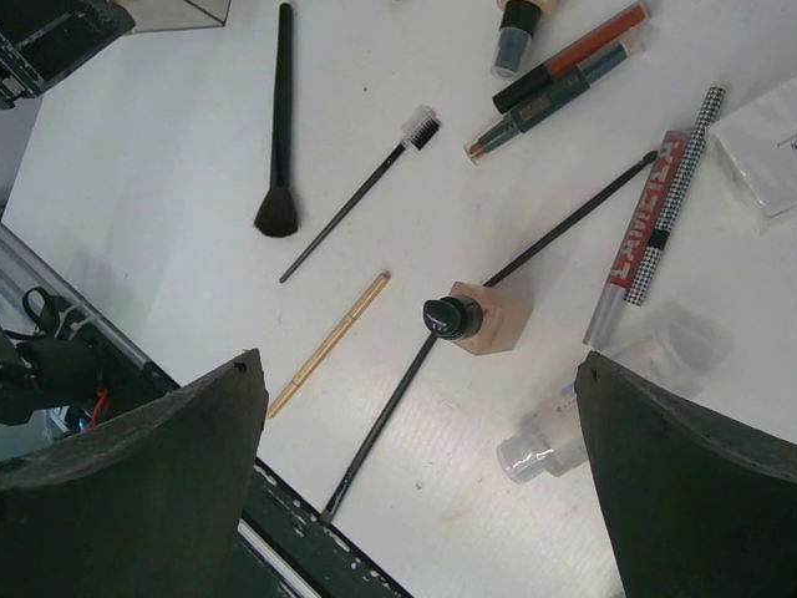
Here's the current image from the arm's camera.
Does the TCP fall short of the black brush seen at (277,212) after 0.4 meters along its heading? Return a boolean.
False
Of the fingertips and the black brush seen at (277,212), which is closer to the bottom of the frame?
The fingertips
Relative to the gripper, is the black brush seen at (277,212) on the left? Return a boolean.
True
